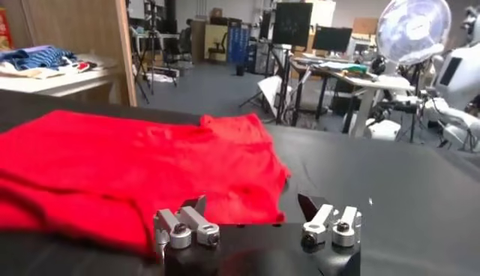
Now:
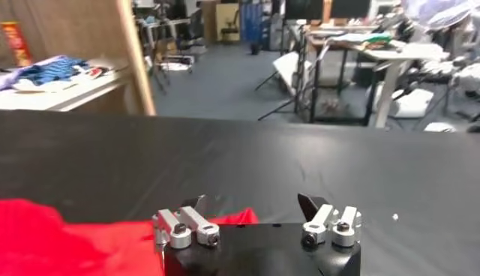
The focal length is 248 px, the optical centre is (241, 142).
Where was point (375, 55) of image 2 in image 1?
[353, 81]
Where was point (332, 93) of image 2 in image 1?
[311, 117]
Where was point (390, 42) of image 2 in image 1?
[366, 72]
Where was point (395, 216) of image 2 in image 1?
[370, 201]
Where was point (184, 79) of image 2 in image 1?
[169, 91]
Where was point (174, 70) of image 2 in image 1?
[158, 81]
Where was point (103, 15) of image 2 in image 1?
[97, 14]
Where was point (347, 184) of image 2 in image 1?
[328, 175]
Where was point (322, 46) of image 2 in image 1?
[304, 71]
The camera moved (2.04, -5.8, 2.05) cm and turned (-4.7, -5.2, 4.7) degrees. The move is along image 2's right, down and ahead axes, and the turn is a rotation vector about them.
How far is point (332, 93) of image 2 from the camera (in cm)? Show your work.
Same point in image 1: (311, 117)
Lens distortion: small
Corrected for the turn = (311, 117) rotated by (4.7, 5.2, -4.7) degrees = (334, 88)
Disparity in y = 88 − 93 = -5 px, too small to triangulate
Depth by eye ≈ 315.9 cm
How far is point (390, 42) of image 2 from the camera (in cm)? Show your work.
Same point in image 1: (366, 72)
Lens distortion: small
Corrected for the turn = (366, 72) rotated by (4.7, 5.2, -4.7) degrees = (392, 33)
Disparity in y = 33 − 42 = -9 px, too small to triangulate
Depth by eye ≈ 154.3 cm
